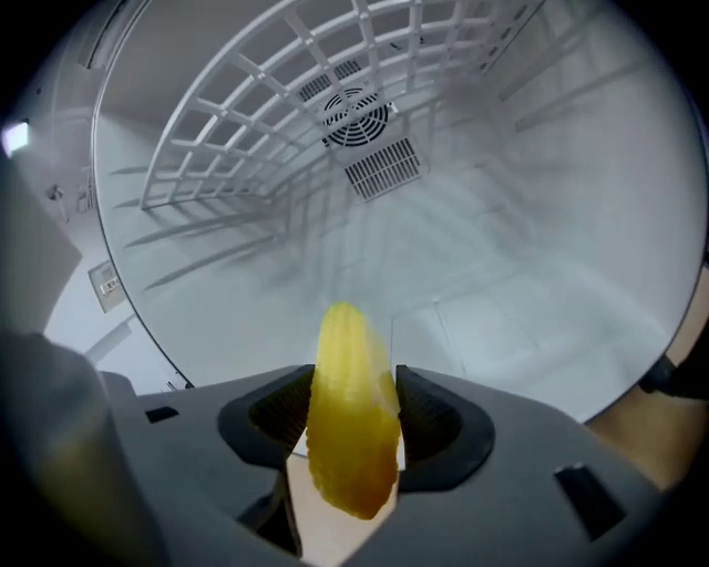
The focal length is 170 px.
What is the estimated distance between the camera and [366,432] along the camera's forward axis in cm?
8.0

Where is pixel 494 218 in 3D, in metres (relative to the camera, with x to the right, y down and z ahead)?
(0.183, -0.085, 0.174)

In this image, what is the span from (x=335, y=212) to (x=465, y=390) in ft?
0.750

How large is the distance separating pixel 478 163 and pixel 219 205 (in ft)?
1.039

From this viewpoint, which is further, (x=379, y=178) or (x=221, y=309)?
(x=379, y=178)

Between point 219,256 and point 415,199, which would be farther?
point 415,199

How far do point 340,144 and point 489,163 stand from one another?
0.614 feet

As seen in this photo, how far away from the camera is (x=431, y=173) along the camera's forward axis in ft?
0.569

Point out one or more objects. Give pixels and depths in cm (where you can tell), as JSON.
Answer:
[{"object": "yellow corn", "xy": [352, 415], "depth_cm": 8.5}, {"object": "wire shelf", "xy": [277, 101]}]

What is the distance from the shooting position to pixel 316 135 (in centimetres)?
15.3

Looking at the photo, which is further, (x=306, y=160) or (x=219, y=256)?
(x=306, y=160)

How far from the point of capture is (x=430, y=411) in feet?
0.226

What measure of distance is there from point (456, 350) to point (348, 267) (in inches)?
6.89

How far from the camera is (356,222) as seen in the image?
0.714 ft

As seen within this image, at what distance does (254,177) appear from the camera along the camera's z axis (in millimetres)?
172

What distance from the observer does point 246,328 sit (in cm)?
15.2

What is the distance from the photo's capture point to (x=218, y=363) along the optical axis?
0.113m

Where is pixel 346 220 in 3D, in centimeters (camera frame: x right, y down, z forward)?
(-1.2, -8.5, 21.9)
